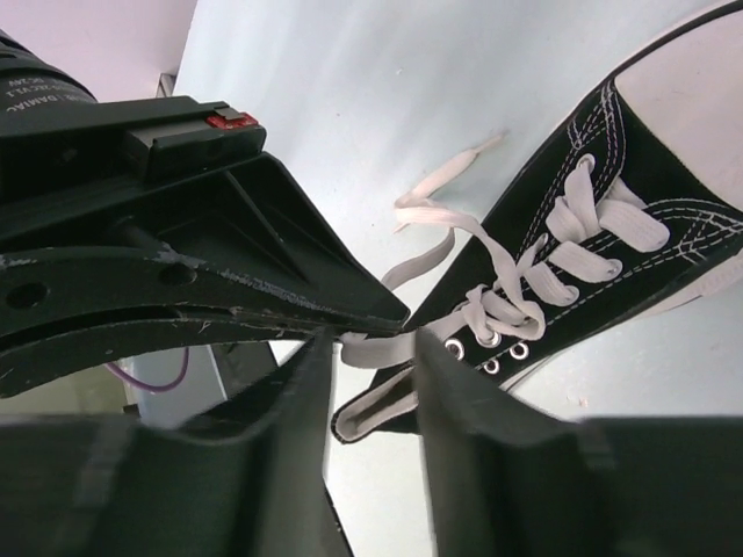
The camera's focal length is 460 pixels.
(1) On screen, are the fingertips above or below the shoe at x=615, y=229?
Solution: below
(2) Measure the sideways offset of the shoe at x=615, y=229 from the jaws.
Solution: 78 mm to the right
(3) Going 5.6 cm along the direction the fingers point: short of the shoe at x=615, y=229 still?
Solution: no
